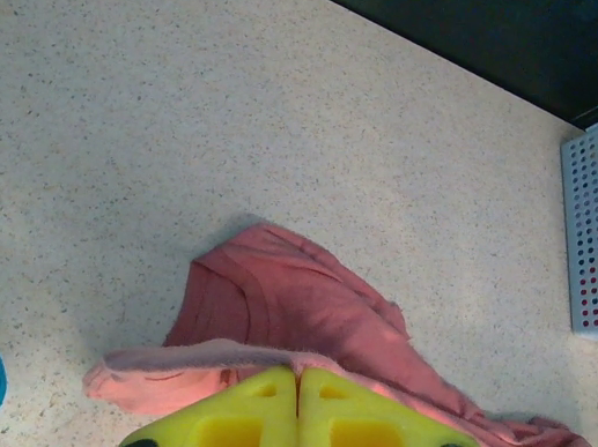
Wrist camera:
deeper of the point at x=545, y=262 and the pink shirt at x=303, y=312:
the point at x=545, y=262
deeper of the point at x=316, y=23 and the point at x=260, y=153:
the point at x=316, y=23
deeper of the point at x=526, y=119 and the point at x=133, y=183:
the point at x=526, y=119
the point at x=428, y=350 distance from lens:
52.2 cm
the point at x=370, y=120 depth value:
58.2 cm
real distance the pink shirt at x=303, y=312 to the point at x=260, y=153:
18.1 cm
